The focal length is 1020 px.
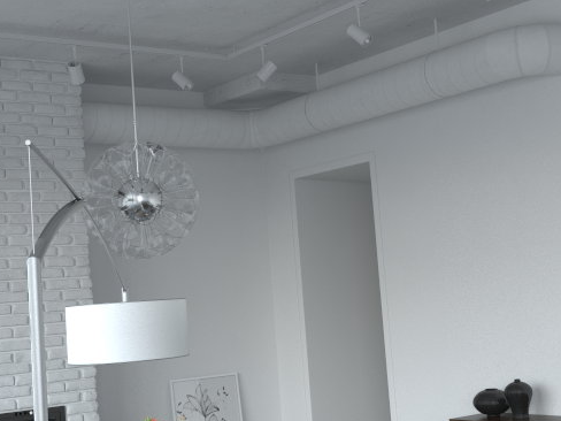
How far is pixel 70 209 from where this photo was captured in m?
2.21

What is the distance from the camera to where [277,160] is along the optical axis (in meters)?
8.67

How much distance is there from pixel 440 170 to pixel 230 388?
2.58 m

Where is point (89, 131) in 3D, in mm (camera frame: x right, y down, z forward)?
(-1389, -572, 7356)

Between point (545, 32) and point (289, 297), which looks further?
point (289, 297)

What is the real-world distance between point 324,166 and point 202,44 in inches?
66.3

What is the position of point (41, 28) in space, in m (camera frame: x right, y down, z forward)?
(-1.48, -1.13, 6.29)

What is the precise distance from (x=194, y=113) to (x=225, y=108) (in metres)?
0.73

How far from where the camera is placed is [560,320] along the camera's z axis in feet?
20.8

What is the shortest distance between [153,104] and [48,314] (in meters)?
2.15

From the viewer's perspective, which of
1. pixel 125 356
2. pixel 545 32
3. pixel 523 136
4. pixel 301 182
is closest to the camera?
pixel 125 356

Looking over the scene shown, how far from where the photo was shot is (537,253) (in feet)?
21.3

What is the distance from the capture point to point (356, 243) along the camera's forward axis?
8.83 metres

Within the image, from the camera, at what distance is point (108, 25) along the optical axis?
6.35 meters

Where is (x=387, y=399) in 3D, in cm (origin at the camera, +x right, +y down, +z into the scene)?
(92, 163, 883)

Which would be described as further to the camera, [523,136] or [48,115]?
[48,115]

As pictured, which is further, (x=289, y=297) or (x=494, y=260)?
(x=289, y=297)

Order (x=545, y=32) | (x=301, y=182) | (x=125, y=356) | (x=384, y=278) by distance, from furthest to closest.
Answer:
(x=301, y=182), (x=384, y=278), (x=545, y=32), (x=125, y=356)

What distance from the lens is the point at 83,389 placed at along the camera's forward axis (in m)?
6.95

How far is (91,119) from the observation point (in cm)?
734

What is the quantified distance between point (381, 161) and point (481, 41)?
62.1 inches

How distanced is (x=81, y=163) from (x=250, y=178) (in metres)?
1.96

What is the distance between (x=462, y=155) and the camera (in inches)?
275
